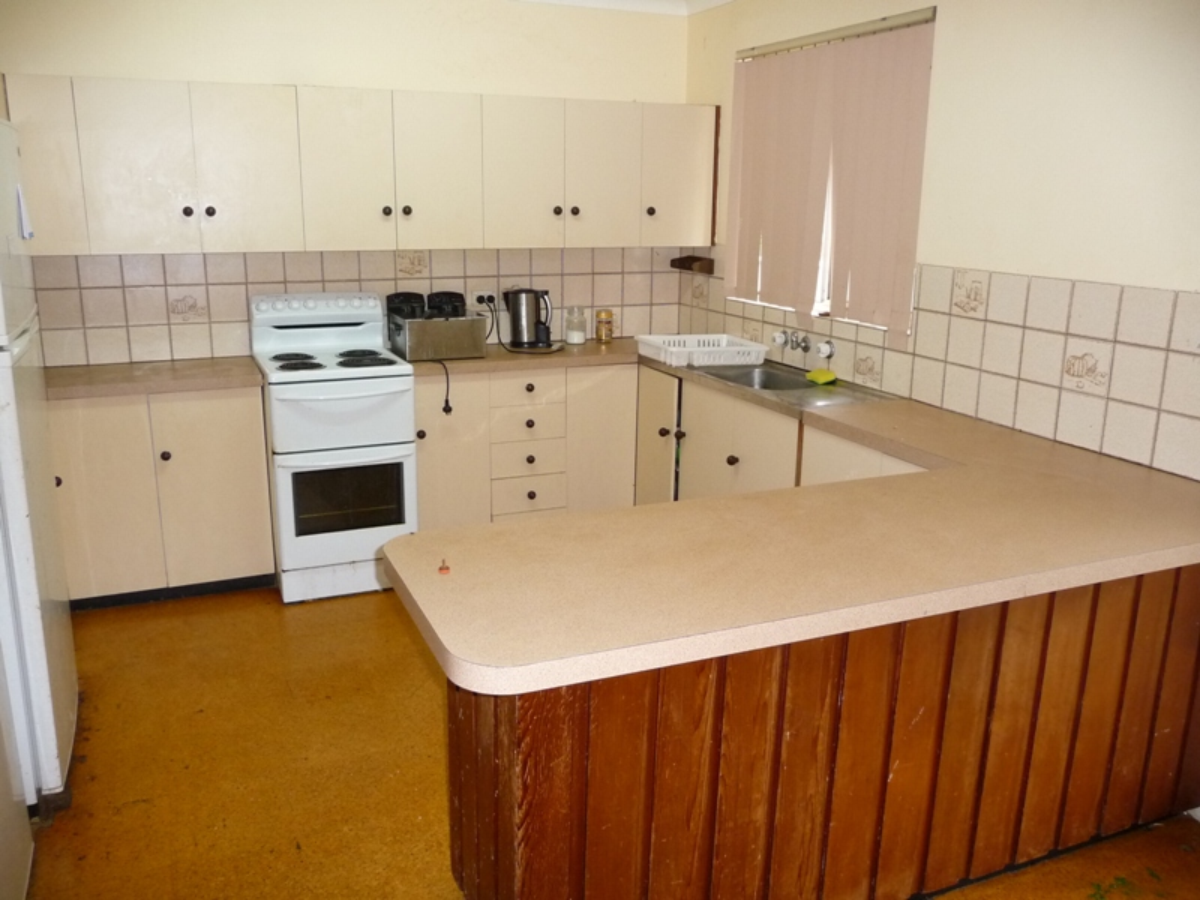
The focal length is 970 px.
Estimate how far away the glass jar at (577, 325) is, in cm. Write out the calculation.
Edges: (575, 306), (576, 345)
Physical size ≈ 17.9 cm
Size in pixels = √((576 − 575)² + (345 − 306)²) = 39 px
Depth = focal length × physical size / size in pixels = 970 × 17.9 / 39 = 445.2 cm
